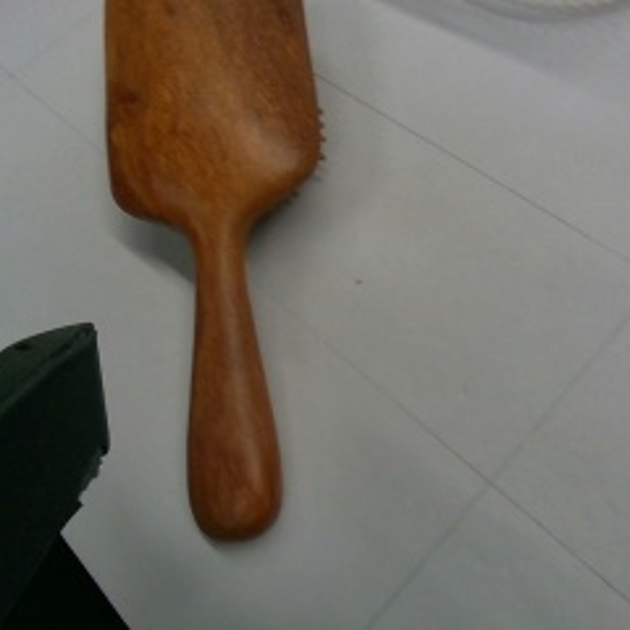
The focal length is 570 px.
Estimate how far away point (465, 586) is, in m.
0.168
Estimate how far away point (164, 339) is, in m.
0.218
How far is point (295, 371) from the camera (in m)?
0.204
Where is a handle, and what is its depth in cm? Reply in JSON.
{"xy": [234, 479], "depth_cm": 17.4}
